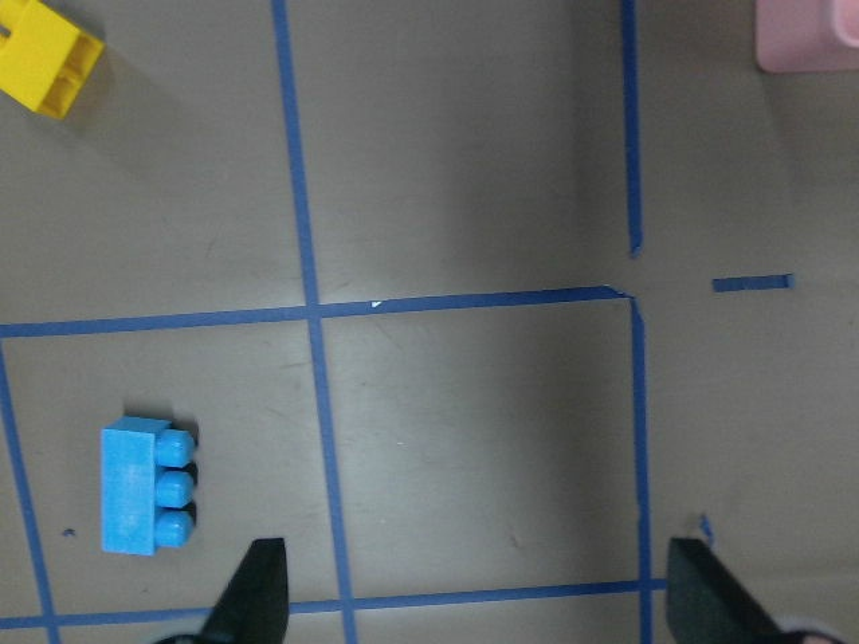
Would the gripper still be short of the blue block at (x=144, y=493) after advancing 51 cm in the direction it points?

no

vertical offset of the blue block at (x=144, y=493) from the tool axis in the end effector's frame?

9.6 cm down

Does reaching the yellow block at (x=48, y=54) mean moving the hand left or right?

left

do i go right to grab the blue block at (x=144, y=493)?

no

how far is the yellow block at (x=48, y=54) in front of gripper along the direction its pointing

approx. 27.1 cm

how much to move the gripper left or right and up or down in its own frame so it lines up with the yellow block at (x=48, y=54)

26.7 cm to the left, 20.9 cm up

